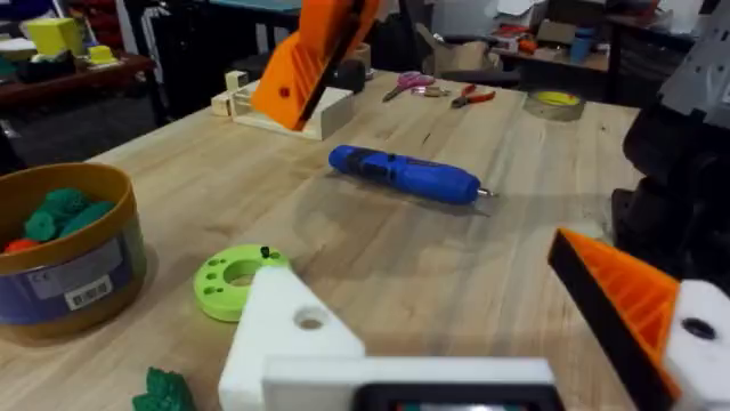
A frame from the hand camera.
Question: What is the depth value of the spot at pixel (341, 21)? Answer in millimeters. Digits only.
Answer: 261

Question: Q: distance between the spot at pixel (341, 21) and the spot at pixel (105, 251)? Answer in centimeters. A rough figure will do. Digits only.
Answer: 25

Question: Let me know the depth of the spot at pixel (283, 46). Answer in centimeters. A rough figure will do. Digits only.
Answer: 28

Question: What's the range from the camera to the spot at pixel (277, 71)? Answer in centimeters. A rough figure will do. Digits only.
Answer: 29

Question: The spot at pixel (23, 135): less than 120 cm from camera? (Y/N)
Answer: N

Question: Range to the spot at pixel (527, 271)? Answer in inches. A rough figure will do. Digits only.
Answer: 17

